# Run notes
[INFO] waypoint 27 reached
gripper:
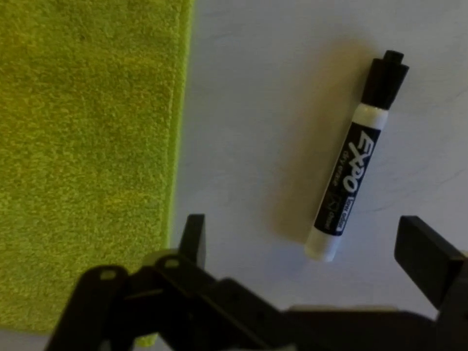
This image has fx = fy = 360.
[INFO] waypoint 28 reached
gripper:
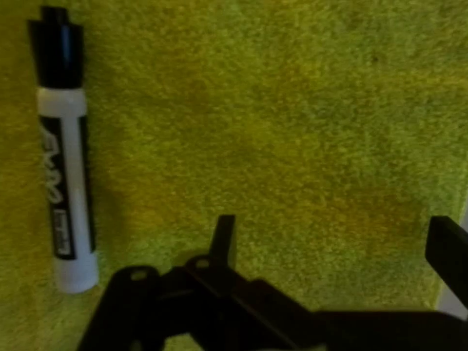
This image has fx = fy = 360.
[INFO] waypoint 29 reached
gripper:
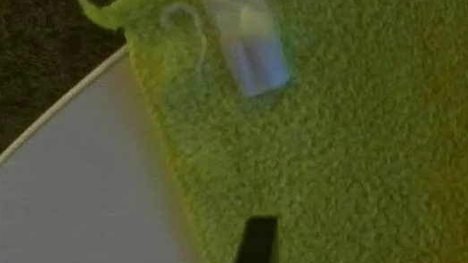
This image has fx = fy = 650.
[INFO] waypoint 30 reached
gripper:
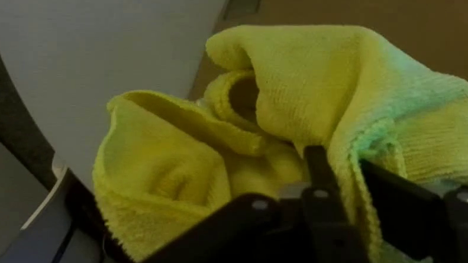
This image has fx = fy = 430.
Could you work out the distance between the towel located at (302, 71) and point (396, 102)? Approximately 4.2 cm.
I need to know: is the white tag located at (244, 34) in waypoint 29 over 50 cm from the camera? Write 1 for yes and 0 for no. 0
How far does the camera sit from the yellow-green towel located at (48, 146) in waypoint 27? Approximately 19.6 cm.
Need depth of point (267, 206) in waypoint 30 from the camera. Approximately 11.9 cm.
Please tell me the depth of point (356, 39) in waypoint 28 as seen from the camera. Approximately 13.6 cm.
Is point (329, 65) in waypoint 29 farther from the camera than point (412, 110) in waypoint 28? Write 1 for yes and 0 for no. 1
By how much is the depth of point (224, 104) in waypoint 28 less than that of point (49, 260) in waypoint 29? 11.4 cm.
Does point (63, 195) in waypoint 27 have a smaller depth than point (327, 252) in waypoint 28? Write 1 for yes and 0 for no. 0
